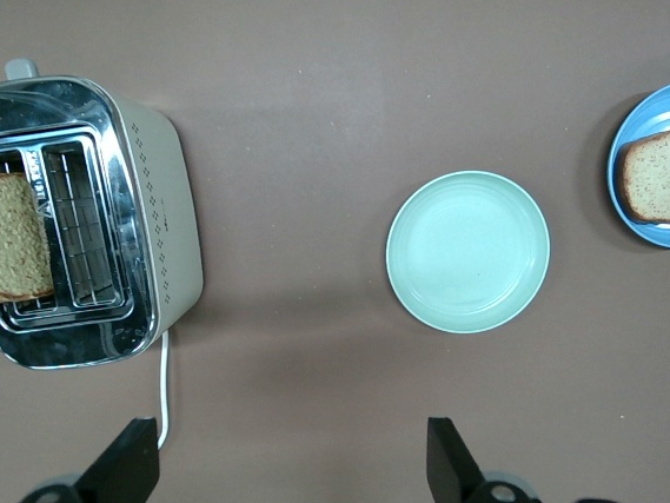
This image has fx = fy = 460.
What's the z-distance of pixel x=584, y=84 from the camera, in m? 0.553
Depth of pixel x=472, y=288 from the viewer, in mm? 579
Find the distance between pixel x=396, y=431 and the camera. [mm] 608
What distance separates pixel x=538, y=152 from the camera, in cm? 56.3
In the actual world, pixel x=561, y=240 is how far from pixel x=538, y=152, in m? 0.114
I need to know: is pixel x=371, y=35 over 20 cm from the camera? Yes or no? yes
